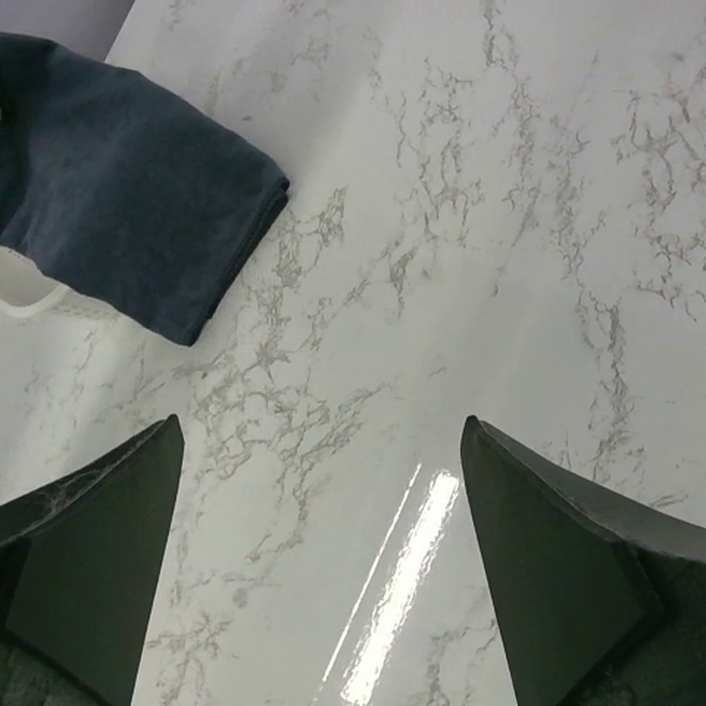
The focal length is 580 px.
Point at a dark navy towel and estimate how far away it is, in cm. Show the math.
Position in the image: (138, 202)
Edge pixels: (52, 277), (160, 87)
Apparent size = √((160 - 52)² + (277 - 87)²) = 219 px
True size ≈ 17.5 cm
Distance from the camera = focal length × true size / apparent size = 580 × 17.5 / 219 = 46.3 cm
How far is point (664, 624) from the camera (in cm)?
6.1
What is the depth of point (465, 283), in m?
0.389
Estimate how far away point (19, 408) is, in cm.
59.9
